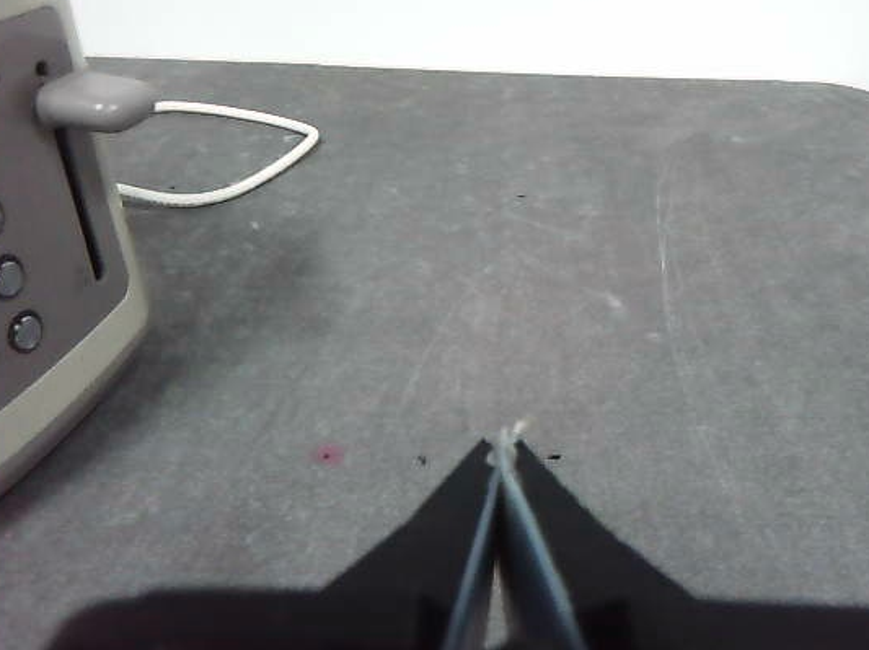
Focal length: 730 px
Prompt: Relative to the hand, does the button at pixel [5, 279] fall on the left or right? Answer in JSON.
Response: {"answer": "left"}

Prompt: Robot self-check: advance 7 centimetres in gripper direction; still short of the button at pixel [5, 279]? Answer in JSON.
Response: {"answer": true}

